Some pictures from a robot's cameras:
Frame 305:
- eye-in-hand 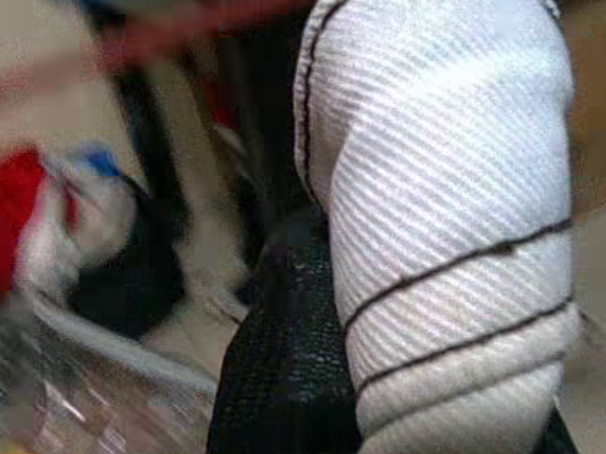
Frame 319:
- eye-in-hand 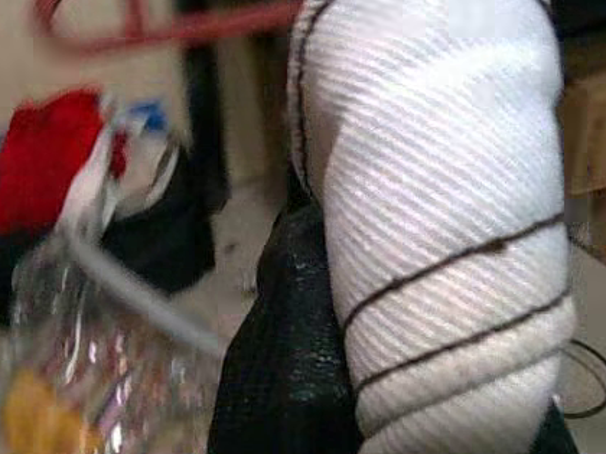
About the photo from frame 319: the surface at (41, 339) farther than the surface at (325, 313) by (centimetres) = 86.9
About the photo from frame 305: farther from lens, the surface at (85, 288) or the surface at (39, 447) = surface at (85, 288)
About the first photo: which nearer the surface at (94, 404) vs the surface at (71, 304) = surface at (94, 404)
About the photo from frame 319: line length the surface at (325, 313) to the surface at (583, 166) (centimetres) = 111.9
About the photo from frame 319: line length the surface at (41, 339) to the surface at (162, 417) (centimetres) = 24.8
